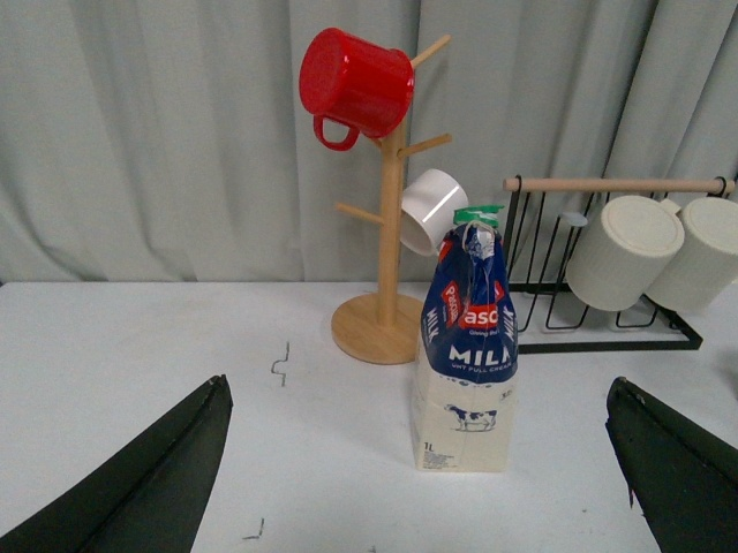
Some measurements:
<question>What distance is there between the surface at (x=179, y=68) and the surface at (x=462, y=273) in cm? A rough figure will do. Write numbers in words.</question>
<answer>Thirty-five centimetres.</answer>
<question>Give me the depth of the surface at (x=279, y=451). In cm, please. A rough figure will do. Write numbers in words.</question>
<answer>Thirty-nine centimetres.</answer>
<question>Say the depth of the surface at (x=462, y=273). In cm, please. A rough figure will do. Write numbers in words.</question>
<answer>Thirty-one centimetres.</answer>
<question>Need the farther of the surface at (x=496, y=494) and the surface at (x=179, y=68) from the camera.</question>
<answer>The surface at (x=179, y=68).</answer>
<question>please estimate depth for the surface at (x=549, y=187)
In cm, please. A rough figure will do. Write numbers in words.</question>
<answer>Forty-seven centimetres.</answer>
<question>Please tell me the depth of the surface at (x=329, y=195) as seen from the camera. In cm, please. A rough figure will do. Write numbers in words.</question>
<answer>Fifty-three centimetres.</answer>
